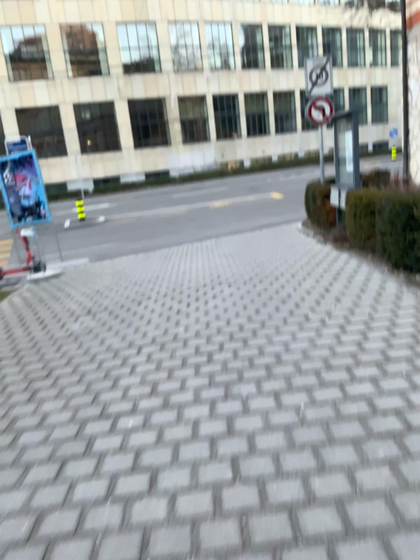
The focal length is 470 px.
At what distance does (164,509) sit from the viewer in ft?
6.59

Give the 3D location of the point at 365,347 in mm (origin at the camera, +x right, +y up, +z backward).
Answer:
(1146, -542, -3426)

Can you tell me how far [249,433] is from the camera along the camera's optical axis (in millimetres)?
2523

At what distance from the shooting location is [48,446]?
8.84ft

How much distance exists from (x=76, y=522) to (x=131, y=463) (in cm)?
43

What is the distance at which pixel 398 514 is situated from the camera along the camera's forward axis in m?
1.84

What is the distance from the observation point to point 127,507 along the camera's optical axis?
81.0 inches

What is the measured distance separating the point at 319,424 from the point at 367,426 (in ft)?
0.81

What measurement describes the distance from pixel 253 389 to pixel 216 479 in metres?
0.90

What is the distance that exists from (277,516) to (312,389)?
1.11 meters

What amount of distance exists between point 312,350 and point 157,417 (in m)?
1.32

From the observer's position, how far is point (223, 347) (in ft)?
12.4

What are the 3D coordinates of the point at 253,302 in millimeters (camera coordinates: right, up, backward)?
(470, -294, -4910)

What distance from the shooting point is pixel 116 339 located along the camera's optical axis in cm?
444

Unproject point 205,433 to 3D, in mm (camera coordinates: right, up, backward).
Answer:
(-19, -878, -2576)

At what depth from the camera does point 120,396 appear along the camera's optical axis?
10.5 feet

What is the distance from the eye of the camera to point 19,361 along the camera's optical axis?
424 centimetres

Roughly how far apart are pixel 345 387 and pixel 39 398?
84.0 inches
